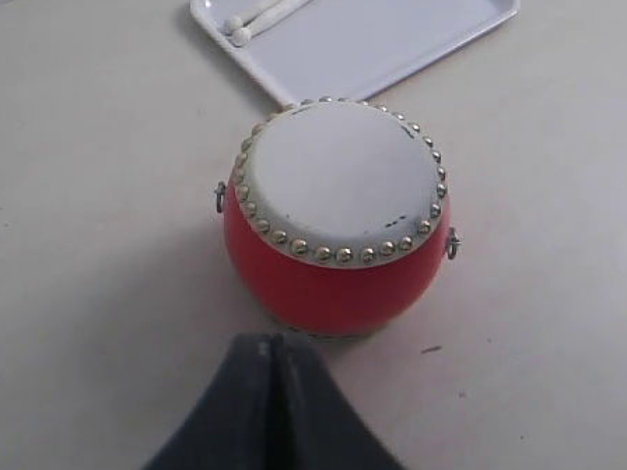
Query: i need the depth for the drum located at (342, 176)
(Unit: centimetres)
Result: 38.5 cm.
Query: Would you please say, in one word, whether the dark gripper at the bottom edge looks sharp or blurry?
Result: Blurry
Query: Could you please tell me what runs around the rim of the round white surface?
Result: A row of shiny metal studs
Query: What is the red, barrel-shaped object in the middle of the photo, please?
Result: A small drum
